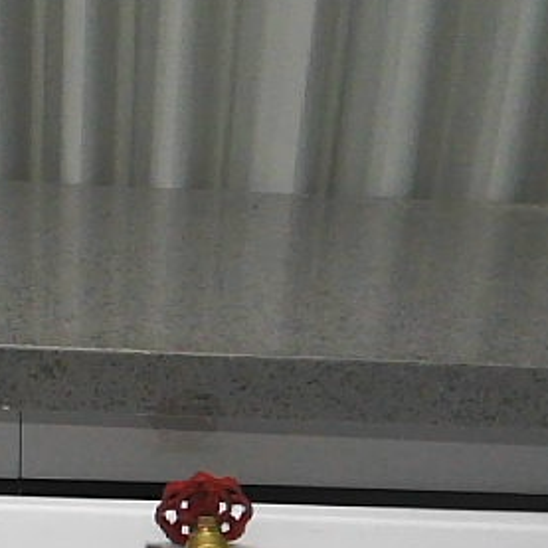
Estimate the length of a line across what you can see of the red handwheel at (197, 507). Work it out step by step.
Real size ≈ 5.1 cm
Opposite edges: (158, 512), (250, 501)
Size in pixels = √((250 - 158)² + (512 - 501)²) = 93 px
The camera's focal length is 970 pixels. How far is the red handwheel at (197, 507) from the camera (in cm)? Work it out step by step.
Distance from the camera = focal length × real size / size in pixels = 970 × 5.1 / 93 = 53.2 cm
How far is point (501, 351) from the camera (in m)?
0.583
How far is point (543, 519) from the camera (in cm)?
59.1
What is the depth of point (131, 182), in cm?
113.6
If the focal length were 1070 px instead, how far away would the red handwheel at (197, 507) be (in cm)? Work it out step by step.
Distance from the camera = focal length × real size / size in pixels = 1070 × 5.1 / 93 = 58.7 cm
